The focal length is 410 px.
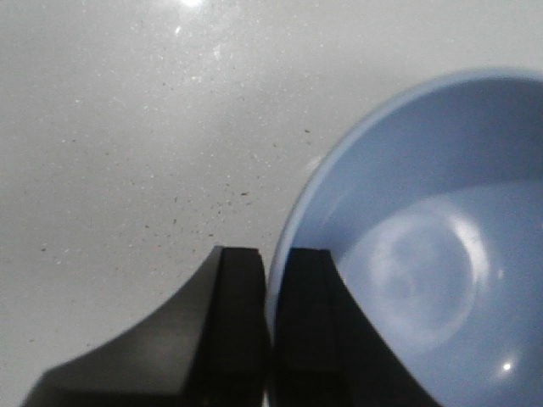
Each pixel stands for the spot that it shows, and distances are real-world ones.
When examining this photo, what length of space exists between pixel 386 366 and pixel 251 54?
137 mm

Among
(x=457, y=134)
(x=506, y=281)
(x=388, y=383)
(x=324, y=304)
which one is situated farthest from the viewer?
(x=506, y=281)

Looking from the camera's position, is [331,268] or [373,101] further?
[373,101]

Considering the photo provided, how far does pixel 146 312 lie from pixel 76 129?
0.080 meters

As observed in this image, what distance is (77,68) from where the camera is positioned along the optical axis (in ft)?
0.567

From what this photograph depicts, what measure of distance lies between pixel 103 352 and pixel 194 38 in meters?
0.138

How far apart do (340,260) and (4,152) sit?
5.65 inches

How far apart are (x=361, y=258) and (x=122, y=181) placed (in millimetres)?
102

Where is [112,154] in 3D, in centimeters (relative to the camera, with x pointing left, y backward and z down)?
(6.6, -17.2, -1.2)

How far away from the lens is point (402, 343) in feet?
0.546

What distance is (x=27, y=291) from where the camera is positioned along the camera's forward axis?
0.170 meters

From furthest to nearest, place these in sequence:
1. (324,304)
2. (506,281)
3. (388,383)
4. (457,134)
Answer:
(506,281)
(457,134)
(324,304)
(388,383)

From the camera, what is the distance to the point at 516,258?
6.48 inches

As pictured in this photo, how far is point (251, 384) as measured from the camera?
0.070 metres

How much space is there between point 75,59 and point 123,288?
3.79 inches

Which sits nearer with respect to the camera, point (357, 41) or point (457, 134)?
point (457, 134)

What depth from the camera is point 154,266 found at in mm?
171

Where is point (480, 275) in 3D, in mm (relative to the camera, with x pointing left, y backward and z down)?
(-84, -168, 36)

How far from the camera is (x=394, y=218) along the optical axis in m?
0.166

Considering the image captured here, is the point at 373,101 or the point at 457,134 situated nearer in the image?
the point at 457,134

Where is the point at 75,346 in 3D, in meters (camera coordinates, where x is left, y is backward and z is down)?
(0.080, -0.170, 0.066)

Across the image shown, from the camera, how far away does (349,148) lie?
0.447 feet

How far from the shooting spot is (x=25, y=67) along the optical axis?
17.3 cm
